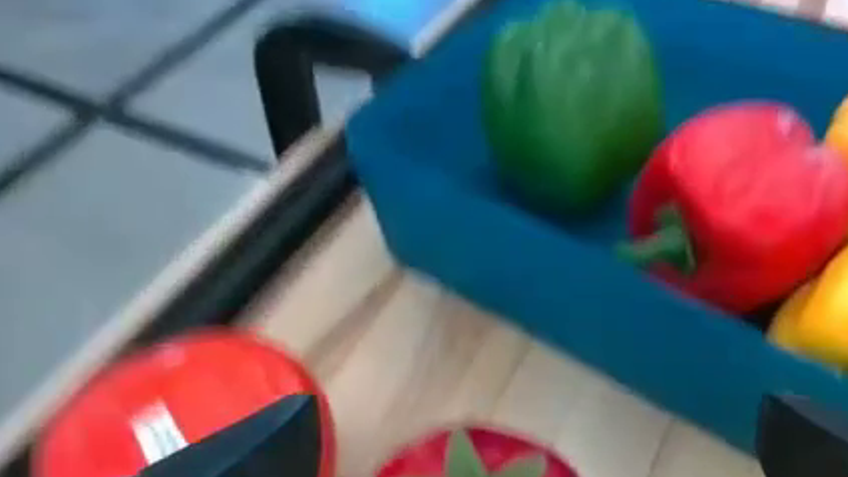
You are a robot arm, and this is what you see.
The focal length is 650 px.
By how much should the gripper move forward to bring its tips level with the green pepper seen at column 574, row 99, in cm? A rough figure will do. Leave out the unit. 18
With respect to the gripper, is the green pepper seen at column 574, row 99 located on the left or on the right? right
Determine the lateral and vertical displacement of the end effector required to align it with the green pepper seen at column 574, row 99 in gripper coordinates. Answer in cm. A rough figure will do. 3 to the right, 5 up
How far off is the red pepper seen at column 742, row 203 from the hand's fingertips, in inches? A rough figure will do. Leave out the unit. 6
